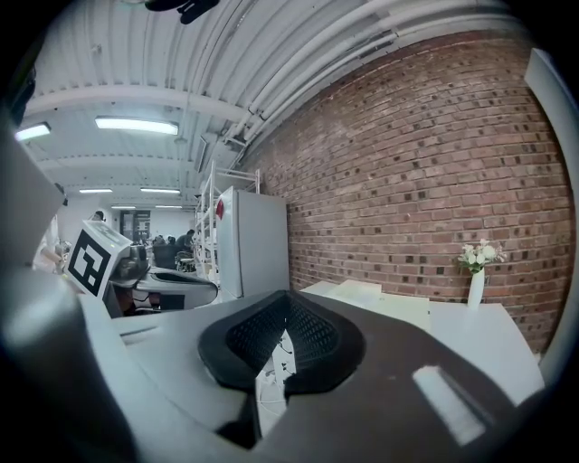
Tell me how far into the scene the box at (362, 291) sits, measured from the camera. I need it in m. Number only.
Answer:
0.802
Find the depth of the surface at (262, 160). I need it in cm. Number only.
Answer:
184.9
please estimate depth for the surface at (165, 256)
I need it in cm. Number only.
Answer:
244.6
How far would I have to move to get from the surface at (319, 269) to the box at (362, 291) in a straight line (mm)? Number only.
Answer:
399
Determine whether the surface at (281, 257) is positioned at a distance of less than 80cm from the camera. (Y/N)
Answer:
N
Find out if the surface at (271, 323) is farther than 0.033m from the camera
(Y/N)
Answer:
Y
